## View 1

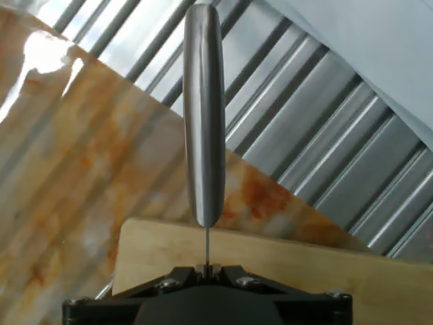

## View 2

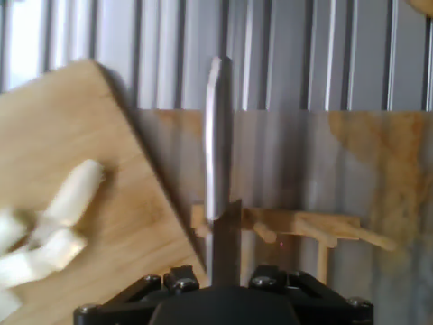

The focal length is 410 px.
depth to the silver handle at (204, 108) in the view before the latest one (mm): 152
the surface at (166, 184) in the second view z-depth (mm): 380
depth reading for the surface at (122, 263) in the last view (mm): 363
